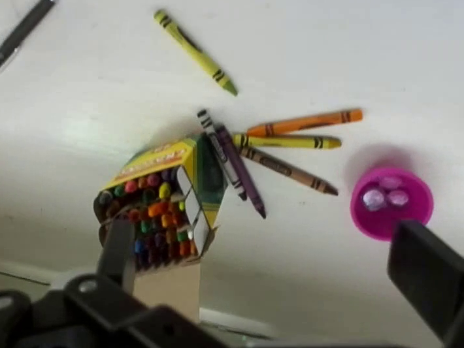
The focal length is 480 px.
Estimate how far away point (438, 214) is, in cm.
39.8
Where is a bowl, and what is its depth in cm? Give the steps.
Pixel: (384, 220)
Opposite edges: (352, 218), (425, 183)
Apparent span = sqrt((425 - 352)**2 + (218 - 183)**2) = 81 px
True span ~ 6.0 cm
Distance from the camera = focal length * true span / apparent span = 480 * 6.0 / 81 = 35.6 cm
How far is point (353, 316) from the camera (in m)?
0.458
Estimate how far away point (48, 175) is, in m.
0.482
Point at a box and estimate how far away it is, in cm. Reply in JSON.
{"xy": [159, 160], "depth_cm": 36.8}
